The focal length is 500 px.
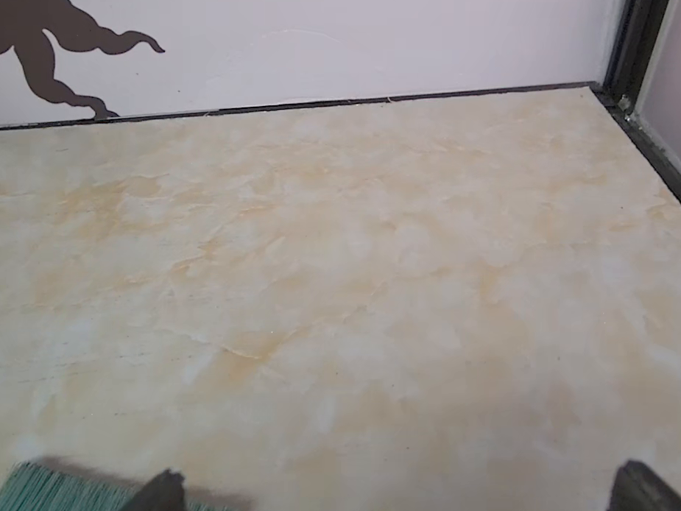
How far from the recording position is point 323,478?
255 millimetres

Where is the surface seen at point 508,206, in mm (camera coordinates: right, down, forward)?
(130, -36, 368)

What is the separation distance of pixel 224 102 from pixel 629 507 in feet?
1.722

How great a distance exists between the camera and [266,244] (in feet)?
1.207

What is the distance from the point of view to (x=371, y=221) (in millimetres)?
374

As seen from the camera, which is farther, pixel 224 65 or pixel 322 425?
pixel 224 65

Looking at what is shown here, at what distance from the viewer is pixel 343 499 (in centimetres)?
24.7

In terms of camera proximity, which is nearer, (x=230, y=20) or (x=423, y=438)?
(x=423, y=438)

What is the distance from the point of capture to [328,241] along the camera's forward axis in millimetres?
364

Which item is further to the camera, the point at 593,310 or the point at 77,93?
the point at 77,93

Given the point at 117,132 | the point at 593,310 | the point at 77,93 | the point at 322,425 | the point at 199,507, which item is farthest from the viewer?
the point at 77,93

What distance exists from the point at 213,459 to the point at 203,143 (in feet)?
0.926

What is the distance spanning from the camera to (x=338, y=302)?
326 mm

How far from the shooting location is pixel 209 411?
28.7 centimetres

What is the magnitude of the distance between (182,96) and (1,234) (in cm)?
21.2

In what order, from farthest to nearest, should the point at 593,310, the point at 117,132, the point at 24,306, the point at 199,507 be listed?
the point at 117,132, the point at 24,306, the point at 593,310, the point at 199,507

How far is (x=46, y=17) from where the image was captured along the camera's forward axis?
0.493m

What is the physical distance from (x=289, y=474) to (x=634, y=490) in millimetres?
199

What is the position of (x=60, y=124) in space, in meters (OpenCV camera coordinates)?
(-0.291, -0.133, 0.551)

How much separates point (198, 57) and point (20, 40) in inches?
6.43

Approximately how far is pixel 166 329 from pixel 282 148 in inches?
7.42

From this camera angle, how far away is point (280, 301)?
1.088 feet

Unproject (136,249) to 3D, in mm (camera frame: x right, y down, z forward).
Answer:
(-144, -6, 379)
